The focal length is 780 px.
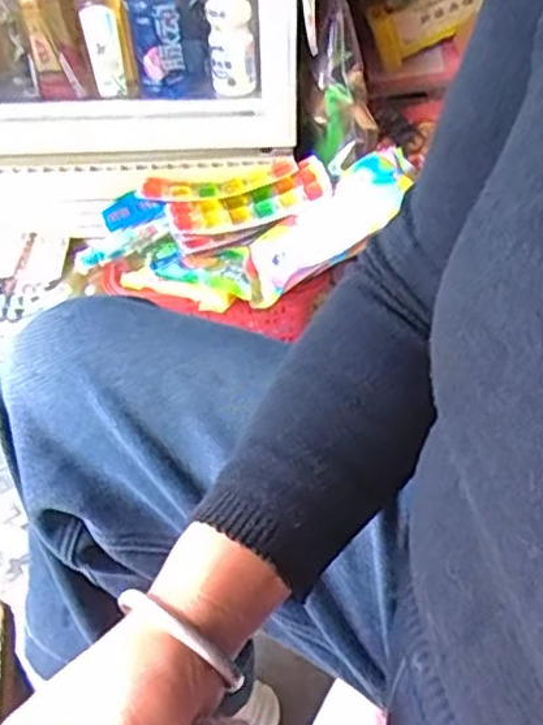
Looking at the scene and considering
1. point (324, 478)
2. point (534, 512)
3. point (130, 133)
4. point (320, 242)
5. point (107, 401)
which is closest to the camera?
point (534, 512)

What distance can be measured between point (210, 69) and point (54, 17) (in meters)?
0.204

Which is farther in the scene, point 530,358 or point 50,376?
point 50,376

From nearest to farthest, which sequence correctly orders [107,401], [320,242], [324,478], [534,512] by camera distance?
[534,512], [324,478], [107,401], [320,242]

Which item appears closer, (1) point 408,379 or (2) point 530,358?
(2) point 530,358

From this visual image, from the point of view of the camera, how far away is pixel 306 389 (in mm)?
364

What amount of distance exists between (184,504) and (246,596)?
0.457ft

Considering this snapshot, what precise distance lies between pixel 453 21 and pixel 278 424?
97.6 centimetres

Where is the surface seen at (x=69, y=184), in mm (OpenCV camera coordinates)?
(-261, -231, 1047)

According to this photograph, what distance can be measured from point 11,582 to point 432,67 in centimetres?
91.6

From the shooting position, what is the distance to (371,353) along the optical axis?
359 millimetres

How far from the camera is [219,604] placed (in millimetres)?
321

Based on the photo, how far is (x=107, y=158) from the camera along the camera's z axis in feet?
3.421

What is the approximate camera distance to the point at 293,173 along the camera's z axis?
39.60 inches

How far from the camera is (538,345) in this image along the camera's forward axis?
0.660 feet

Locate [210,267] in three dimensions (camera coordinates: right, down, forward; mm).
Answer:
(-74, -116, 966)

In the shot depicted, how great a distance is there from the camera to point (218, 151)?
105.5 centimetres

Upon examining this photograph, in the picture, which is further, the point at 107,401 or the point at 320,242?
the point at 320,242

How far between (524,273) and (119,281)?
0.816 m

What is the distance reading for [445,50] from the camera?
1163 millimetres

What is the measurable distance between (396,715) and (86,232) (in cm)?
86.0

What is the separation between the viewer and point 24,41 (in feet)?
3.390

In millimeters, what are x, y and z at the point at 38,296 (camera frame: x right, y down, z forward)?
(-292, -83, 1011)
